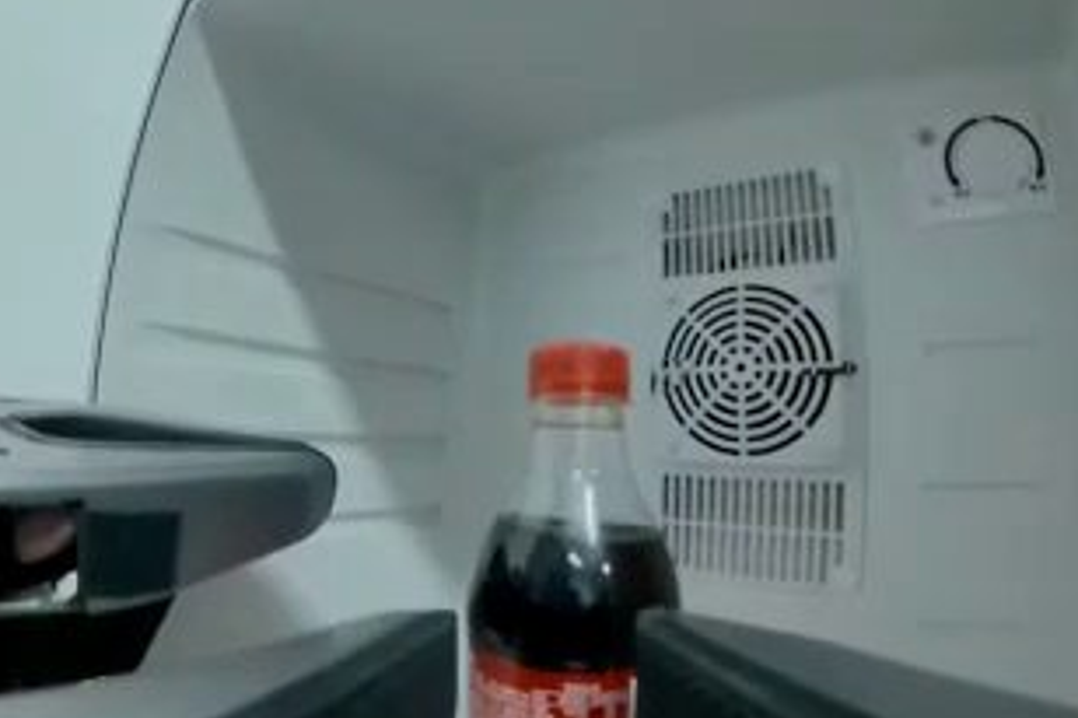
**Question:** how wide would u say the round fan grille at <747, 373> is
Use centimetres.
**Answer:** 8.2

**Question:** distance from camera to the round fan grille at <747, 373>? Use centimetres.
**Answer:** 23.6

